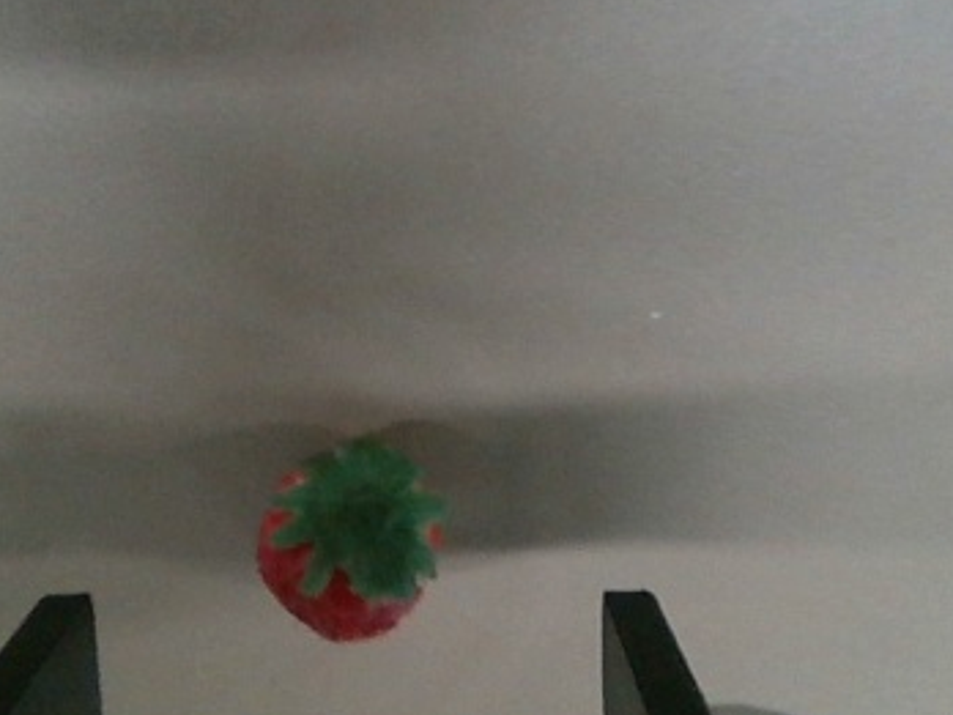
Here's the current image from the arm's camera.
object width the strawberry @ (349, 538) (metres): 0.032
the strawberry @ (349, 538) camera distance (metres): 0.180
